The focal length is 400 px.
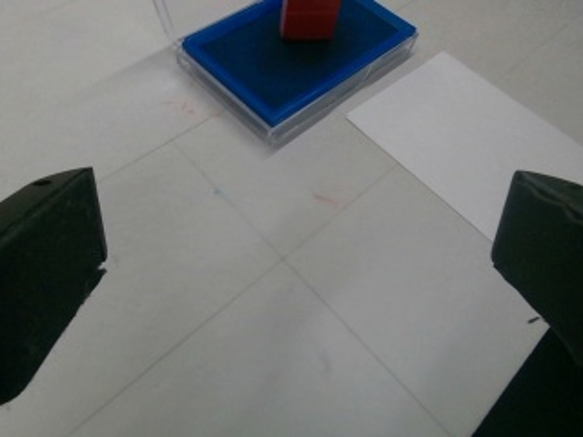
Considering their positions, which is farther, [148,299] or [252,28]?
[252,28]

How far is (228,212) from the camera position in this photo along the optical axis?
19.9 cm

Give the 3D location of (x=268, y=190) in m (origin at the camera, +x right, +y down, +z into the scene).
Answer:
(-0.012, -0.015, 0.209)

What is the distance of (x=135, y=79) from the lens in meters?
0.235

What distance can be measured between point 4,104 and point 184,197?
0.121 m

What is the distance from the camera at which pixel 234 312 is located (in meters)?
0.175

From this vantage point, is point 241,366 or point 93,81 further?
point 93,81

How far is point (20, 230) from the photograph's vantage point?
0.062 meters

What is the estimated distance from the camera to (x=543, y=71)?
288mm

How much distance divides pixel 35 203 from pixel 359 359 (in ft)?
0.473

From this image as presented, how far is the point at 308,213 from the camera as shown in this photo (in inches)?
8.07

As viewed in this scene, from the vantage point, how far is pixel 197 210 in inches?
7.78

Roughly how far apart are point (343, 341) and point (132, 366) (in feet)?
0.295

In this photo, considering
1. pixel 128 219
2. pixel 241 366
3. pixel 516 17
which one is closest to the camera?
pixel 241 366

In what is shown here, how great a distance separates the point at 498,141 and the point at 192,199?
18.8 cm

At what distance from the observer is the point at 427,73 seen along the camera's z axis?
270 mm

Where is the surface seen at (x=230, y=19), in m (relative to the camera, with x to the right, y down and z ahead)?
(-0.039, -0.126, 0.247)

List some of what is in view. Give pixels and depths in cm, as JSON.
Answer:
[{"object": "small red block", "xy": [308, 19], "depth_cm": 23.9}, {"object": "shallow blue tray", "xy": [263, 82], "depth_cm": 22.7}, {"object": "white paper sheet", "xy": [478, 137], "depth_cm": 24.8}]
